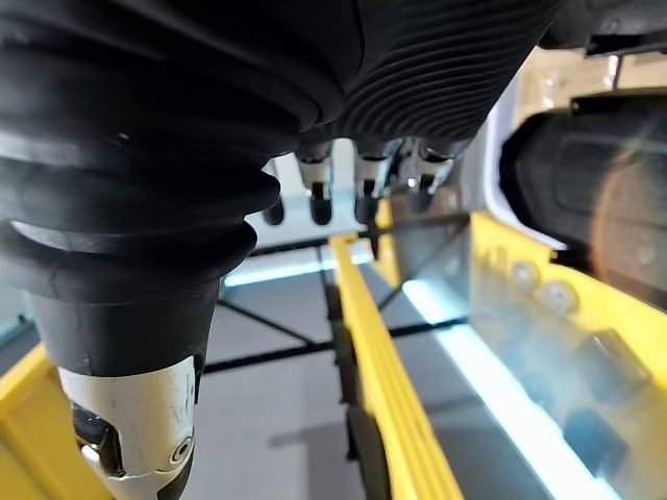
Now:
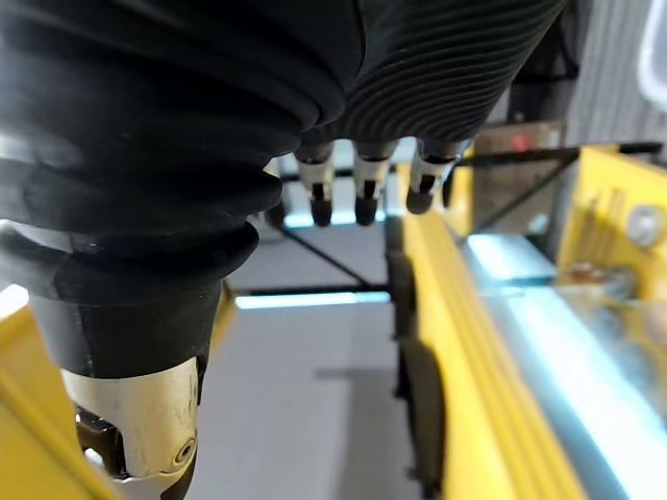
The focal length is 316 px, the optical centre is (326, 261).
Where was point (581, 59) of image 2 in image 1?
hidden
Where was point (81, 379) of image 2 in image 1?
on the gripper
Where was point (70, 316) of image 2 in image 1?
on the gripper
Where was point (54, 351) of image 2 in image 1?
on the gripper
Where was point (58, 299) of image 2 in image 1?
on the gripper
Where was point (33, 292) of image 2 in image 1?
on the gripper
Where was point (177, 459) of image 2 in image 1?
on the gripper
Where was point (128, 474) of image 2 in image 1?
on the gripper
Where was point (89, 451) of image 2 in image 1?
on the gripper
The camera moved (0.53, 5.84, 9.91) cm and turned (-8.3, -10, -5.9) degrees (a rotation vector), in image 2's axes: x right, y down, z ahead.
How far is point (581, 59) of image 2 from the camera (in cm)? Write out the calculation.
Same point in image 1: hidden, so can't triangulate
Estimated depth ≈ 112.8 cm
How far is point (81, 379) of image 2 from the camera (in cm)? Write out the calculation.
Same point in image 1: it moves with the camera, so can't triangulate
Estimated depth ≈ 7.2 cm
